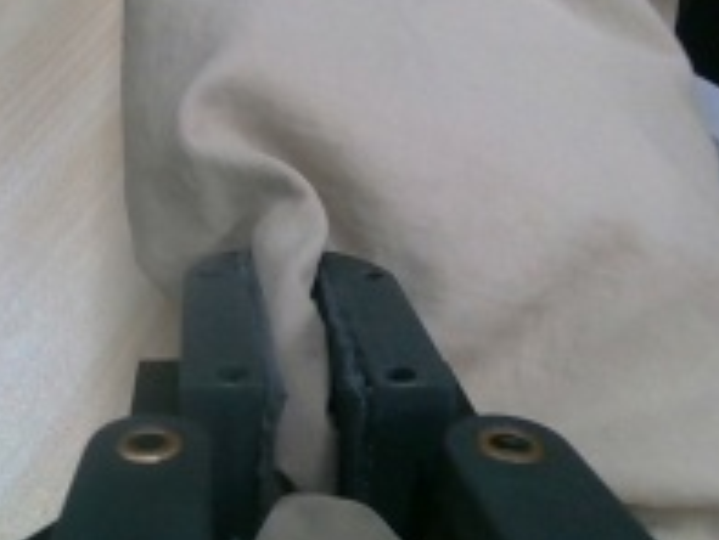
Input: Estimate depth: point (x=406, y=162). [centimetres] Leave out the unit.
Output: 12.1
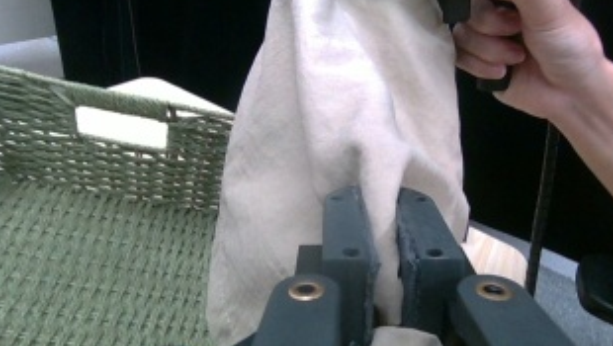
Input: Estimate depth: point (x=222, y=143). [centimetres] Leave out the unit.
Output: 39.7
